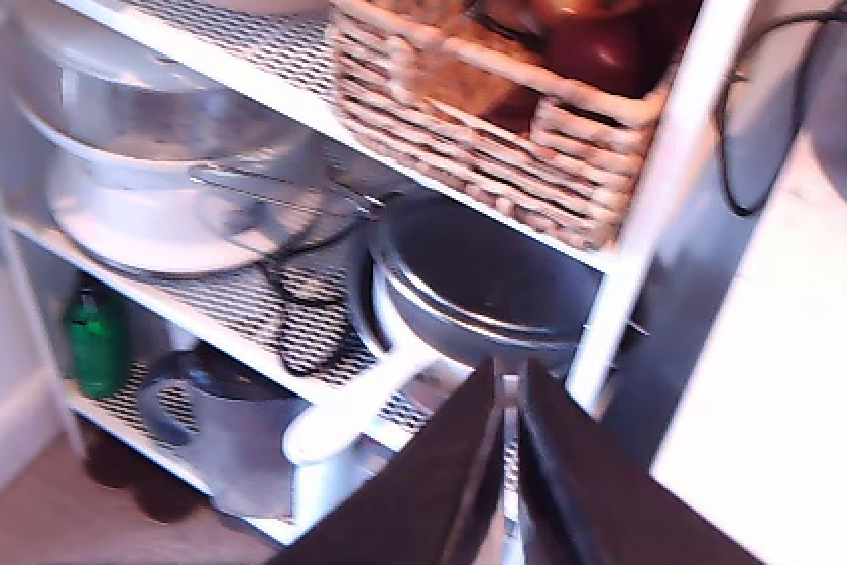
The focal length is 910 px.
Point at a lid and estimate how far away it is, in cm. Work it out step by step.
Position in the image: (71, 39)
Edges: (17, 13), (176, 91)
Span in the image = √((176 - 17)² + (91 - 13)²) = 177 px
Physical span ≈ 13.9 cm
Distance = focal length × physical span / span in the image = 910 × 13.9 / 177 = 71.5 cm
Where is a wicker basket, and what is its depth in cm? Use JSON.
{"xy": [422, 69], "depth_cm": 51.2}
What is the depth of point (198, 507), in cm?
123.6
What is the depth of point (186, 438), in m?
1.02
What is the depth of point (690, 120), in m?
0.46
